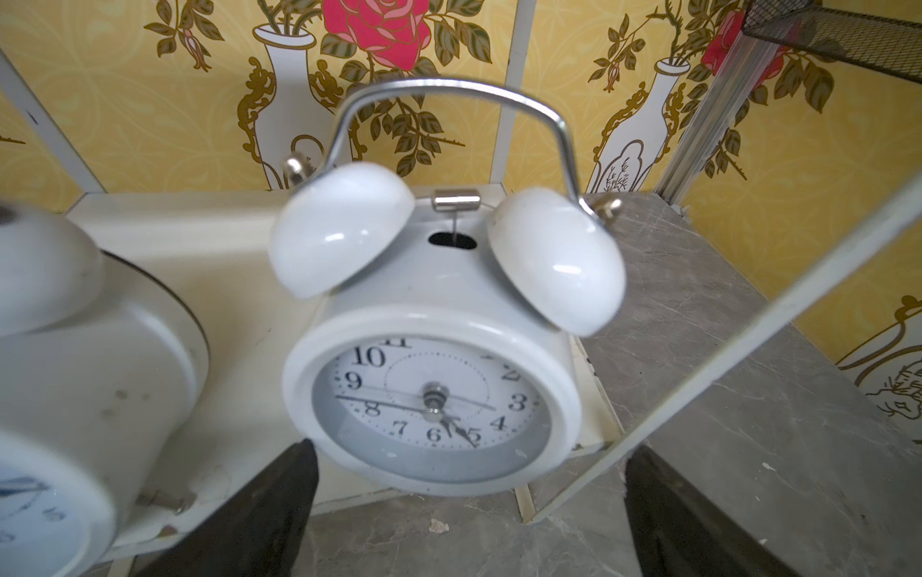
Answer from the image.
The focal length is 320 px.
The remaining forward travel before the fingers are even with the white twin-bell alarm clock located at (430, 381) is 0.8cm.
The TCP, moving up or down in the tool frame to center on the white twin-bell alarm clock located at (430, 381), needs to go 2.2cm up.
